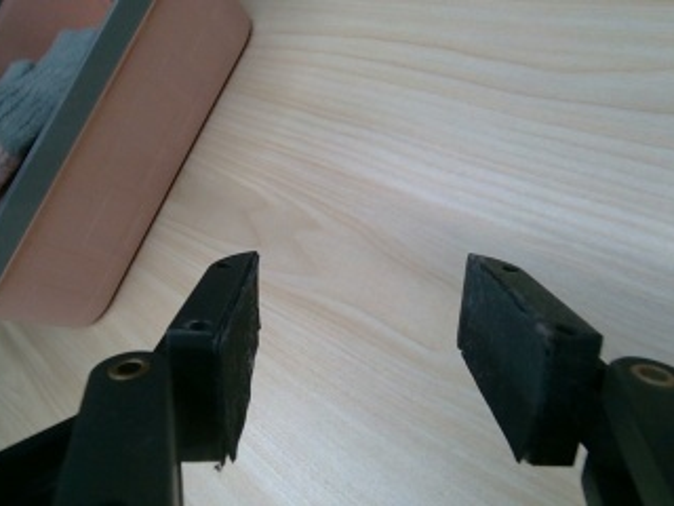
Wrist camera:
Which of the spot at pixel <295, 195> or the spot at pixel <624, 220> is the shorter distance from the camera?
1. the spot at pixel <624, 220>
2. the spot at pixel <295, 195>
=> 1
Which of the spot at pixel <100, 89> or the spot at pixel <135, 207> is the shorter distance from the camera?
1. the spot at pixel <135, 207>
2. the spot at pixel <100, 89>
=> 2
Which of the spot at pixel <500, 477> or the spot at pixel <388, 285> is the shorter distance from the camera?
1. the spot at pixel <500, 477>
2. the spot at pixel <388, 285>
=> 1
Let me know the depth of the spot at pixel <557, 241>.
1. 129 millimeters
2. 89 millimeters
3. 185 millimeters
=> 3
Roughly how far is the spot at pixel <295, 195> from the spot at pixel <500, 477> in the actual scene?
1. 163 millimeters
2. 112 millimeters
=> 1
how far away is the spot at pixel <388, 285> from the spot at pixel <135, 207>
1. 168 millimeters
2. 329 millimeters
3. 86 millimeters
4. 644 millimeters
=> 1
